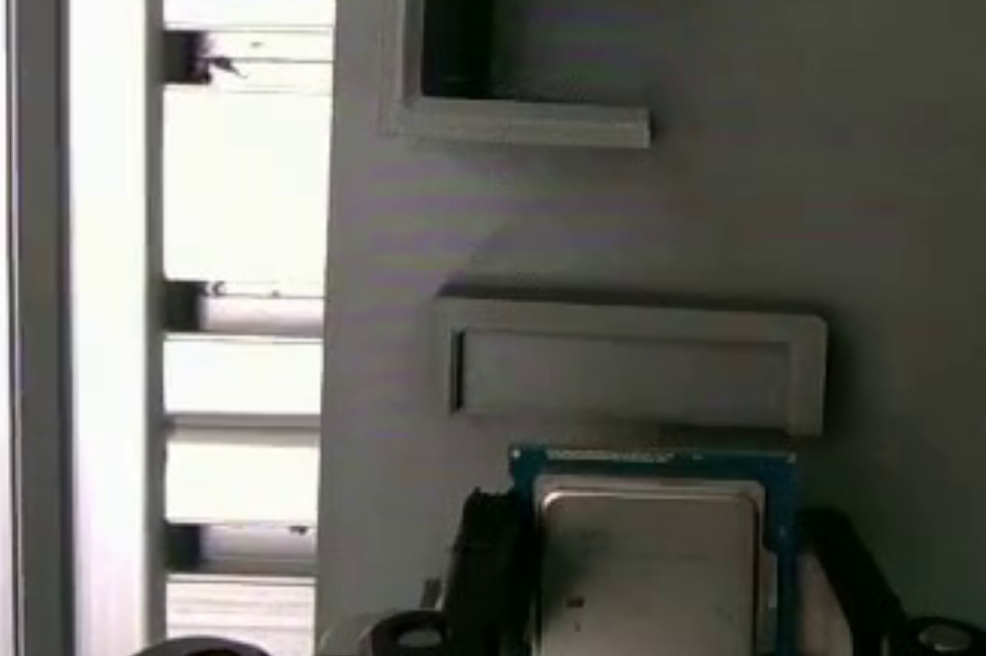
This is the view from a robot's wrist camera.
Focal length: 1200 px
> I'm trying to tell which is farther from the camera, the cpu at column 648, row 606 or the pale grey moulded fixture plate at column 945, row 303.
My answer is the pale grey moulded fixture plate.
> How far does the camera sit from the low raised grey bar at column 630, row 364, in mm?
The depth is 175 millimetres.
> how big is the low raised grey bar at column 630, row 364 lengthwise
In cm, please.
It's about 5.6 centimetres long.
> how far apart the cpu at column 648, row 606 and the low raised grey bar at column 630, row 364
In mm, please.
I get 35 millimetres.
